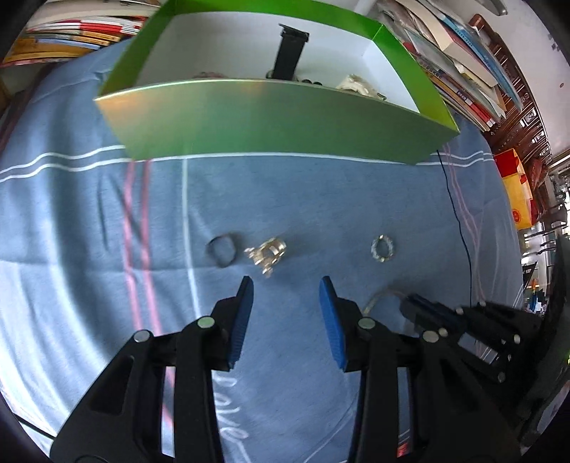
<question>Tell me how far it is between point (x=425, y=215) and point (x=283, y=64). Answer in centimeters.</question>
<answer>Roughly 19.9 cm</answer>
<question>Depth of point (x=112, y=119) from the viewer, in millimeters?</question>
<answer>Roughly 88 mm</answer>
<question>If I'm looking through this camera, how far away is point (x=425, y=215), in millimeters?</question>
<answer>Roughly 196 mm</answer>
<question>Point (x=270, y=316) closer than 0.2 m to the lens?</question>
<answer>Yes</answer>
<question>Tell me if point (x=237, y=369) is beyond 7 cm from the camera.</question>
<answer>Yes</answer>
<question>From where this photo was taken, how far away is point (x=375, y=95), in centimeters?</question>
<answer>Roughly 18.2 cm</answer>
